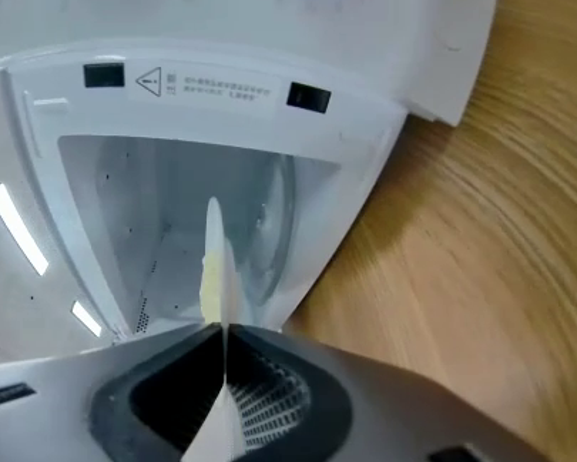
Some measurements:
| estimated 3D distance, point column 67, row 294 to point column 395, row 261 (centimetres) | 485.8 |
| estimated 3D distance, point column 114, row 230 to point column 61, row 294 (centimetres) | 449.2 |
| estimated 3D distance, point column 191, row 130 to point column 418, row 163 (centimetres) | 13.5 |
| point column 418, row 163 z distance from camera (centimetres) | 12.9 |
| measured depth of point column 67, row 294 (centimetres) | 257.1 |
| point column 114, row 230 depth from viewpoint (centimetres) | 17.9 |
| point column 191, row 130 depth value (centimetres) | 9.5 |
